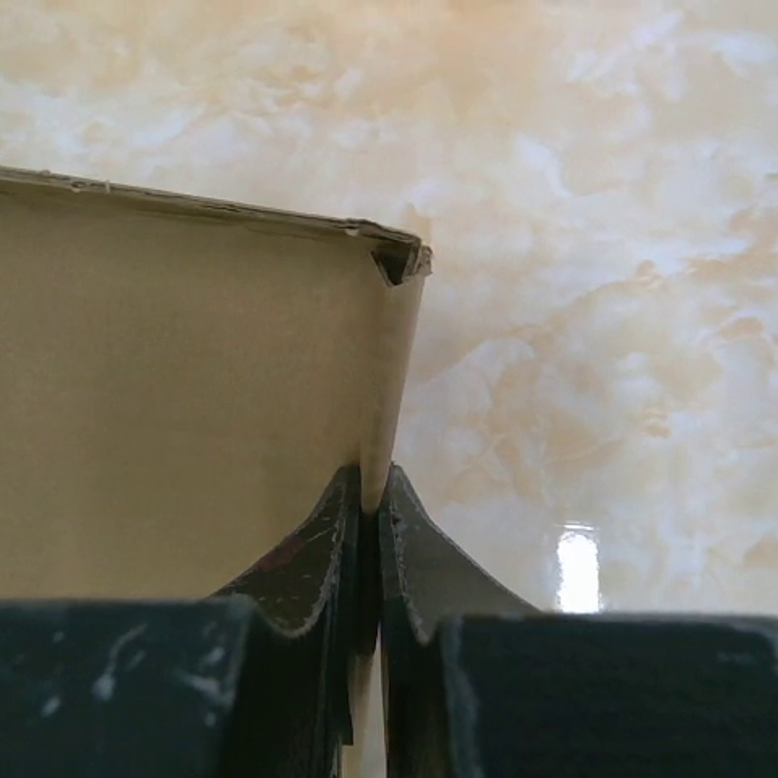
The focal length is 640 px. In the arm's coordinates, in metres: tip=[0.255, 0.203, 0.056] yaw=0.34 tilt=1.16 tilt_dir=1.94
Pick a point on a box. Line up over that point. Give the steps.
Box: pixel (127, 381)
Where the gripper would land: (383, 503)
Gap right in the picture ≈ -0.069 m
Gap up in the picture ≈ 0.030 m
Picture right, in the arm's axes = (cos(yaw), sin(yaw)) = (cos(0.34), sin(0.34)) = (0.943, 0.333)
Picture up, in the arm's axes = (-sin(yaw), cos(yaw)) = (-0.333, 0.943)
Move = gap right · picture right + gap up · picture up = -0.069 · (0.943, 0.333) + 0.030 · (-0.333, 0.943) = (-0.075, 0.005) m
Target = tip + move = (0.255, 0.203) + (-0.075, 0.005) = (0.180, 0.208) m
Length of the move = √((-0.075)² + 0.005²) = 0.075 m
Lined up before the move (within 0.02 m)? 0.075 ≥ 0.02, so no
